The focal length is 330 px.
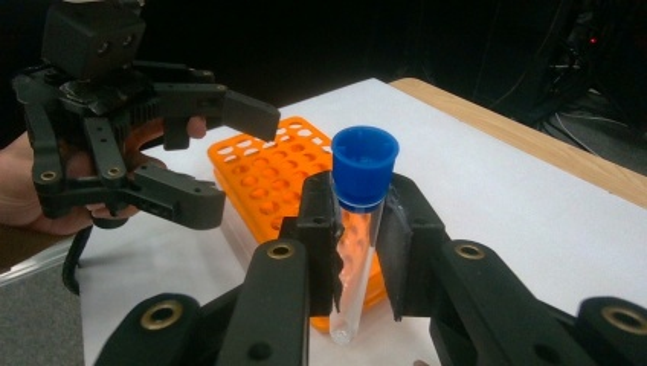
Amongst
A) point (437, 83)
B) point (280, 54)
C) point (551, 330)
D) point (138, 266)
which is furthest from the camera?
point (437, 83)

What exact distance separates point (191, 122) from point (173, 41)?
846mm

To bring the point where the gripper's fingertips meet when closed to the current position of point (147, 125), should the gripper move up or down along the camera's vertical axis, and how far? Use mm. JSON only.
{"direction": "up", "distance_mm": 47}

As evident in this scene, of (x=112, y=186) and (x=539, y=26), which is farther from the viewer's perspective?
(x=539, y=26)

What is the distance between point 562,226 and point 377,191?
33.4cm

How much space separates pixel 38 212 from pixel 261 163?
189 mm

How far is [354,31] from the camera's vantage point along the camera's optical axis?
4.458 feet

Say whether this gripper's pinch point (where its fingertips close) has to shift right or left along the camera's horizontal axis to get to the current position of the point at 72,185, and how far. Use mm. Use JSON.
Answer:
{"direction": "left", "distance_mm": 115}

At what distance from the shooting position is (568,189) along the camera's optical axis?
362mm

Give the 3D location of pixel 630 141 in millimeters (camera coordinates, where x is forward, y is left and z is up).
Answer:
(1477, -1388, 191)

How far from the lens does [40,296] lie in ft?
3.58

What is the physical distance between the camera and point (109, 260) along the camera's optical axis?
1.037ft

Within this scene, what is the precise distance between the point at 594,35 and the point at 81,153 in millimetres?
2199

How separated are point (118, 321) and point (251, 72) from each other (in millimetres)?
997

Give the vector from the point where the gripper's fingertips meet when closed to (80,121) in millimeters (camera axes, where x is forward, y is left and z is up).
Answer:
(60, 136, 41)

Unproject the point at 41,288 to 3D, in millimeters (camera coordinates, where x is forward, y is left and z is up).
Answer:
(1111, 946, -356)

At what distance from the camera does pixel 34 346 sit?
0.97 m

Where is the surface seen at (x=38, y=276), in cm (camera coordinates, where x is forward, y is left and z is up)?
(115.0, 99.1, -32.6)

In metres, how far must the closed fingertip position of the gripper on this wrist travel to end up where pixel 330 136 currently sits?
0.36

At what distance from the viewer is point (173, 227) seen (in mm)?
344

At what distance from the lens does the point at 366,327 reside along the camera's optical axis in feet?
0.84

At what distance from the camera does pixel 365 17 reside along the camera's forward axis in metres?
1.36

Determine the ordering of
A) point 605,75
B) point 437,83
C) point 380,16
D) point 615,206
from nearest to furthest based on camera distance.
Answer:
point 615,206 → point 380,16 → point 437,83 → point 605,75

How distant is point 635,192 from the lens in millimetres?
380

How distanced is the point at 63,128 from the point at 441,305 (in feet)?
0.66

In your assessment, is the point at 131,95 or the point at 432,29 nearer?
the point at 131,95

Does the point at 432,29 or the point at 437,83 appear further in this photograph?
the point at 437,83
